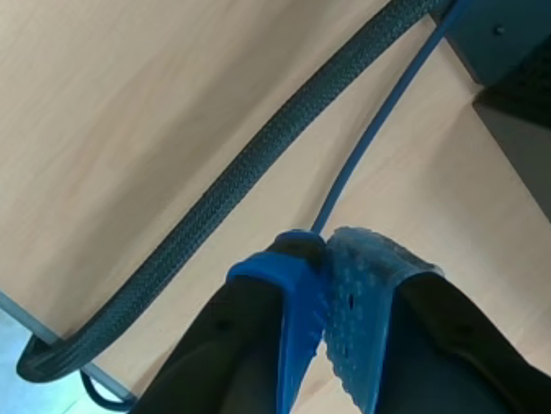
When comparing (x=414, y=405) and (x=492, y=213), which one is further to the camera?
(x=492, y=213)

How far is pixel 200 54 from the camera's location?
0.948 feet

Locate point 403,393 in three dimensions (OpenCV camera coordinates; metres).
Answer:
(0.020, 0.030, 0.101)

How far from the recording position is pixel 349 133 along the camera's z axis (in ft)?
1.037

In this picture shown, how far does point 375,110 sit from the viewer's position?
316mm

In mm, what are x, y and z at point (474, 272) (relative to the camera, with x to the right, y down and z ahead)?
(112, 37, 361)

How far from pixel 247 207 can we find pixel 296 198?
2.5cm

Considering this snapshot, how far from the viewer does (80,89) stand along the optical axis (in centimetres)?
28.1

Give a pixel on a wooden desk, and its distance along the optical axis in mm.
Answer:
[67,27], 272 mm

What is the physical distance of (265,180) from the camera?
313 millimetres

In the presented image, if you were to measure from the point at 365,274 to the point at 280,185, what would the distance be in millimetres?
205

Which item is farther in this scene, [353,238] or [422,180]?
[422,180]

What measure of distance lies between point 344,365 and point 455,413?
1.58 inches

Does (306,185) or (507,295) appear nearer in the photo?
(306,185)

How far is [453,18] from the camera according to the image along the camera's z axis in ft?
1.001

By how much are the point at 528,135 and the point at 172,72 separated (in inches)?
6.40

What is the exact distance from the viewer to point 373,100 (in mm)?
314

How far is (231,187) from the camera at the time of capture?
0.918 ft
